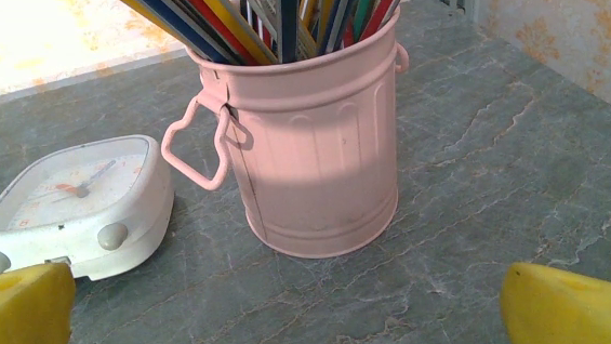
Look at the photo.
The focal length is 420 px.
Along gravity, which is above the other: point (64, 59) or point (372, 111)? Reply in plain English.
It's point (372, 111).
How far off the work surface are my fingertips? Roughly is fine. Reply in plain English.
The drop is 10 centimetres.
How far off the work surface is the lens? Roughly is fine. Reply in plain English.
The camera is at 19 centimetres.
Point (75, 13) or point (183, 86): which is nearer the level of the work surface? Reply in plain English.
It's point (183, 86).
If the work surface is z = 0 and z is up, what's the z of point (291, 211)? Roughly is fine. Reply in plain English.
Its height is 4 centimetres.
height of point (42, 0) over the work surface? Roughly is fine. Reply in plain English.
Its height is 8 centimetres.
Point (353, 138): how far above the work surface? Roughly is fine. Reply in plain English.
It's 7 centimetres up.
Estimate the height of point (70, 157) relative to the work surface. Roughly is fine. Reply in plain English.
Its height is 4 centimetres.
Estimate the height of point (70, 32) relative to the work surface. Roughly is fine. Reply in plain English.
Its height is 4 centimetres.
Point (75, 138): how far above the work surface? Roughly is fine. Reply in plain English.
It's 0 centimetres up.
